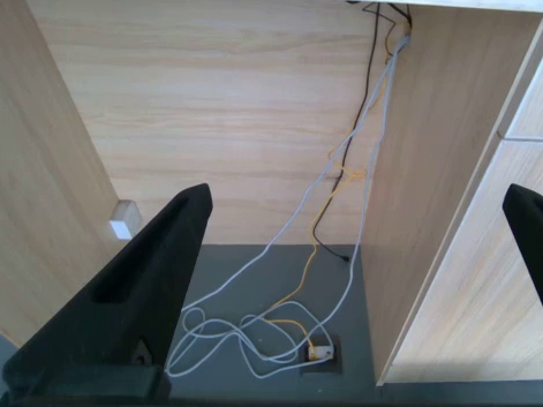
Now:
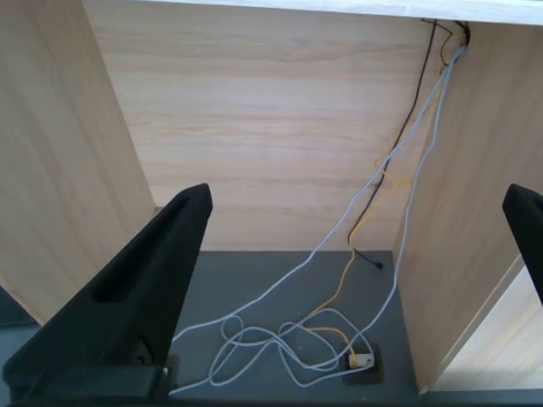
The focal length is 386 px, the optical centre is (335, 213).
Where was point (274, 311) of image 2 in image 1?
[237, 304]
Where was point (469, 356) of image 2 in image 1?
[414, 348]
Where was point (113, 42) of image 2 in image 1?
[58, 33]
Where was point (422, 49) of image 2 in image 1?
[368, 39]
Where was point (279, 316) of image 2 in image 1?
[241, 308]
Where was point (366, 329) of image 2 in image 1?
[325, 321]
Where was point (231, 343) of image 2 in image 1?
[191, 334]
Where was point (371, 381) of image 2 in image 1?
[330, 373]
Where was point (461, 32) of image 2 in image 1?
[405, 22]
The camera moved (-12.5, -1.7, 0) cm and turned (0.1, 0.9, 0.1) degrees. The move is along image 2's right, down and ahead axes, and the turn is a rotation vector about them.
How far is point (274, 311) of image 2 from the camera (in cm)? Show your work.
Match in image 1: (237, 304)
Lens distortion: small
With the camera's turn undone = (237, 304) rotated by (-0.1, -0.9, -0.1) degrees = (231, 305)
Disparity in x = 231 - 274 = -43 px
Pixels from centre = 231 - 335 = -104 px
Depth = (focal length * move right - pixels from centre * move ahead) / disparity = (386 * (-12.5) - (-104) * 0) / (-43) = (-4825 - 0) / (-43) = -4825 / (-43) = 112.2 cm
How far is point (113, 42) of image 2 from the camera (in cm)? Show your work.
Match in image 1: (58, 33)
Lens distortion: small
With the camera's turn undone = (58, 33) rotated by (-0.1, -0.9, -0.1) degrees = (49, 32)
Disparity in x = 49 - 113 = -64 px
Pixels from centre = 49 - 335 = -286 px
Depth = (focal length * move right - pixels from centre * move ahead) / disparity = (386 * (-12.5) - (-286) * 0) / (-64) = (-4825 - 0) / (-64) = -4825 / (-64) = 75.4 cm
